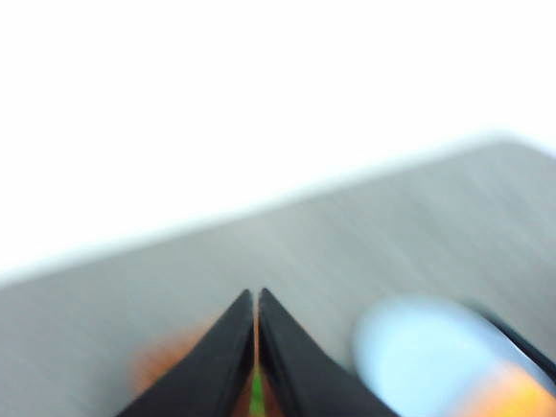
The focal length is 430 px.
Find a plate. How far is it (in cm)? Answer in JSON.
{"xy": [422, 354], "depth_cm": 55.9}
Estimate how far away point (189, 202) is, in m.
0.796
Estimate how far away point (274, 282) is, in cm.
67.6
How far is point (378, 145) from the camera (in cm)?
95.7
